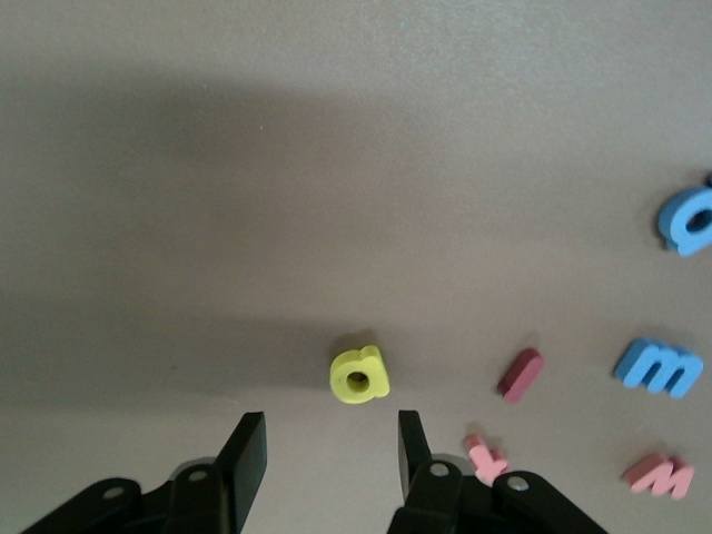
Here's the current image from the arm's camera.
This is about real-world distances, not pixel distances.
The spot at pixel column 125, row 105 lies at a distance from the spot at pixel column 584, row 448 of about 26.8 centimetres.
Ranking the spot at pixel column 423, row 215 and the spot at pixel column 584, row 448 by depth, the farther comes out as the spot at pixel column 584, row 448.
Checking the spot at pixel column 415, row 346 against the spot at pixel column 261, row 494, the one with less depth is the spot at pixel column 415, row 346.
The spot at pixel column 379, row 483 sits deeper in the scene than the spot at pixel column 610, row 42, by 8.8 centimetres.
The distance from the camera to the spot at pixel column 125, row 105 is 14.4 centimetres.
